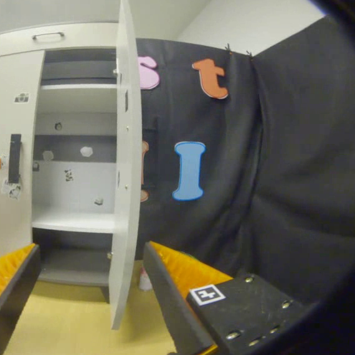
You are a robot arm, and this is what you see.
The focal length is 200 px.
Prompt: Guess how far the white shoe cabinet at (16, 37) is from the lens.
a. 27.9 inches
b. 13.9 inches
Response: b. 13.9 inches

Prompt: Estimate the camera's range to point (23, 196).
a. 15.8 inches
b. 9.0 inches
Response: a. 15.8 inches

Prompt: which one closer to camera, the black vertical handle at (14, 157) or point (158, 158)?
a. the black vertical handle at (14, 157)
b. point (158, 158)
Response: a. the black vertical handle at (14, 157)

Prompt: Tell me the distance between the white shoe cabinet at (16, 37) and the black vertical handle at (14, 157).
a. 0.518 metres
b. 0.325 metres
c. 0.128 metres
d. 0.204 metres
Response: a. 0.518 metres

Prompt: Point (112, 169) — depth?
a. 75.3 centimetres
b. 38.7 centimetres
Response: a. 75.3 centimetres

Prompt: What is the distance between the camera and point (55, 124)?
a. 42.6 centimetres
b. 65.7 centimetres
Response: b. 65.7 centimetres

